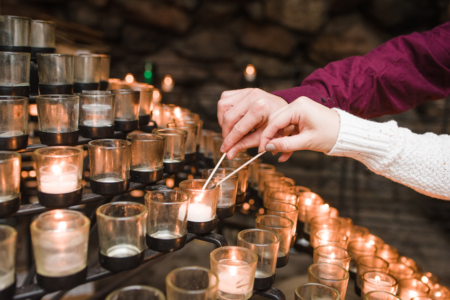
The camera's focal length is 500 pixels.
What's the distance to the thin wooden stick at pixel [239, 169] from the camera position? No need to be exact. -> 619 millimetres or so.
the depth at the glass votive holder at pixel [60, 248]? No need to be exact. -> It's roughly 460 millimetres from the lens.
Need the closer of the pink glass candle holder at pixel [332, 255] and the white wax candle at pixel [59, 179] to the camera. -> The white wax candle is closer.
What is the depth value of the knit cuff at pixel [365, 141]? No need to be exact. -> It's 593 millimetres away.
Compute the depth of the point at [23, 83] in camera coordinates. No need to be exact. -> The point at [23, 83] sits about 604 millimetres away.
